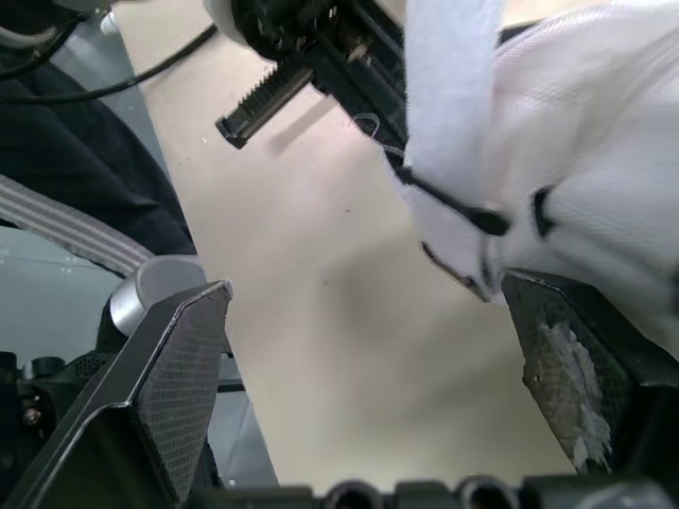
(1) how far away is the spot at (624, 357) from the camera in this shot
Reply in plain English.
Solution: Depth: 60 mm.
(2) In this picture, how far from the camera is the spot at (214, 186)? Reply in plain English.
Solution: 222 mm.
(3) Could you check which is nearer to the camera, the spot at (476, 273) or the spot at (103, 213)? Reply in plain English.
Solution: The spot at (476, 273) sits closer.
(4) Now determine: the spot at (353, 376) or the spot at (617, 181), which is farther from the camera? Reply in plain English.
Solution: I think the spot at (353, 376).
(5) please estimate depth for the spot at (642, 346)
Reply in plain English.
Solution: The spot at (642, 346) sits about 61 mm away.
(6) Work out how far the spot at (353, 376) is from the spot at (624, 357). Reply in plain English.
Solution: Looks like 105 mm.
